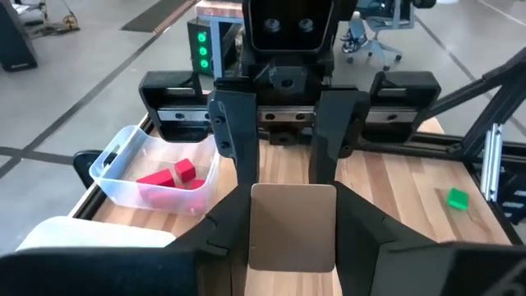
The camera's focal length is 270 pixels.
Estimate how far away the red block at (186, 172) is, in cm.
52.7
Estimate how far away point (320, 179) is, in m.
0.155
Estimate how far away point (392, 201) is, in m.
0.509
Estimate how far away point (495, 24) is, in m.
3.990
